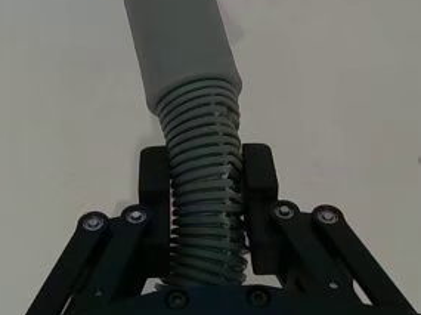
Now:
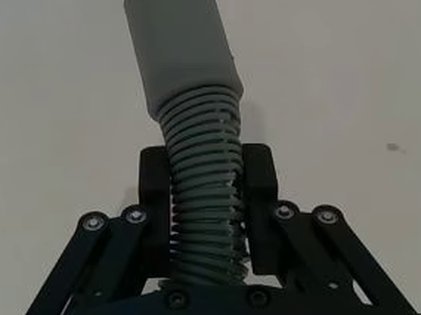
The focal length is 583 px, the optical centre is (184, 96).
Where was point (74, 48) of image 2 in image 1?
hidden
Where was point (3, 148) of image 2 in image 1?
[82, 129]
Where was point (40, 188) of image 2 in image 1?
[116, 167]
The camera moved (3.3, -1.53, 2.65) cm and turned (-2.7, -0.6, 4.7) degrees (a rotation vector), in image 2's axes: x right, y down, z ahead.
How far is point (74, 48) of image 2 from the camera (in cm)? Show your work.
Match in image 1: hidden, so can't triangulate
Depth ≈ 27.7 cm
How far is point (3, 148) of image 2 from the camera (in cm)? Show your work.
Match in image 1: (82, 129)
Lens distortion: small
Without the rotation = (82, 129) rotated by (2.7, 0.6, -4.7) degrees = (90, 109)
Parallax in x = 90 - 3 = 87 px
Pixels from centre = 90 - 184 = -94 px
Depth = (focal length * move right - pixels from centre * move ahead) / parallax = (583 * 3.3 - (-94) * 2.65) / 87 = (1923.9 - (-249.1)) / 87 = 2173 / 87 = 25.0 cm
